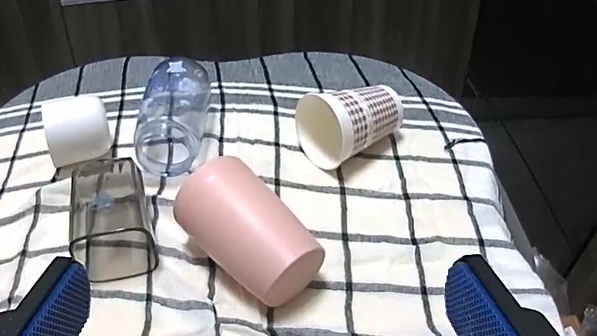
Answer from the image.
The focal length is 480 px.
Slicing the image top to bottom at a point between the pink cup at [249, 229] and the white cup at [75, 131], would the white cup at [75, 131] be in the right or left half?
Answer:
left
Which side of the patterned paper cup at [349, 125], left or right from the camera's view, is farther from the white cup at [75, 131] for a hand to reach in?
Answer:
right
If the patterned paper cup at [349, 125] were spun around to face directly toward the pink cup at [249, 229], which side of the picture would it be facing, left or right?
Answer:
left
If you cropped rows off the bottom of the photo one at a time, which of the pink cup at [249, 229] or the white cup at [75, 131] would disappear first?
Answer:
the pink cup
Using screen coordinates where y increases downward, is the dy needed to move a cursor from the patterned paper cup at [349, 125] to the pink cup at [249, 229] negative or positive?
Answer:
positive
